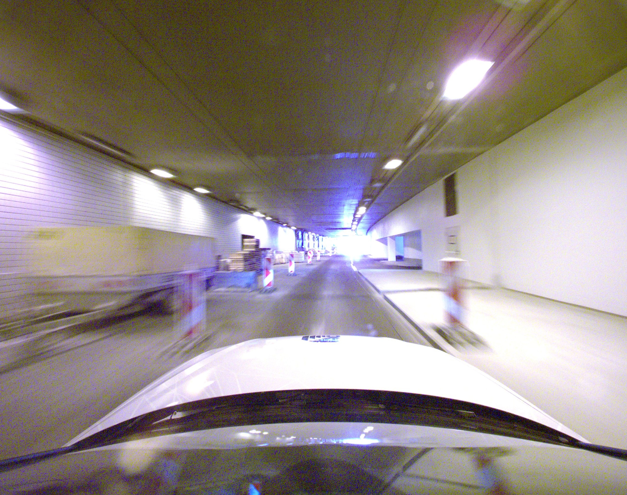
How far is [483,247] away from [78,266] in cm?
1046

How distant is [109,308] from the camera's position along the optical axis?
5.42 m

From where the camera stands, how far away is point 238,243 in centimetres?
1673

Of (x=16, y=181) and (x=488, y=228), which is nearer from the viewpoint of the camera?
(x=16, y=181)

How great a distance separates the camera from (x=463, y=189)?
881 centimetres

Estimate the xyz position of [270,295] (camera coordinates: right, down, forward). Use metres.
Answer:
(-1.63, 1.66, 7.98)

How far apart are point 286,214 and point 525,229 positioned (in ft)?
55.5

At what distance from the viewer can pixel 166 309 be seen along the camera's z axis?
532 centimetres

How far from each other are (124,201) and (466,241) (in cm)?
1195

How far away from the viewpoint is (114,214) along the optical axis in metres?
7.32

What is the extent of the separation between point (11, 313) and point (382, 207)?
58.0 feet

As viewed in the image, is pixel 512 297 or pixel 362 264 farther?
pixel 362 264

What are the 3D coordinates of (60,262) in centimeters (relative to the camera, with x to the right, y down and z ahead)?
(-471, 30, 429)

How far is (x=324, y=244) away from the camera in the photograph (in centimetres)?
6518

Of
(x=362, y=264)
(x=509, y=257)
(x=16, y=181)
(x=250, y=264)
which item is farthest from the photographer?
(x=362, y=264)

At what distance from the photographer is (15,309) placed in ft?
16.1

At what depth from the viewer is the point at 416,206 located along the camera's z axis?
1382 cm

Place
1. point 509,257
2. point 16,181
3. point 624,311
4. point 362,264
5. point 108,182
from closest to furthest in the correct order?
1. point 624,311
2. point 16,181
3. point 509,257
4. point 108,182
5. point 362,264

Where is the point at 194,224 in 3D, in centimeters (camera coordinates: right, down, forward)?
(-605, -103, 1150)

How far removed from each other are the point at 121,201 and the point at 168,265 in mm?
4383

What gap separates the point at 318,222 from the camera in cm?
2837

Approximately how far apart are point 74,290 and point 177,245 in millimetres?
1830
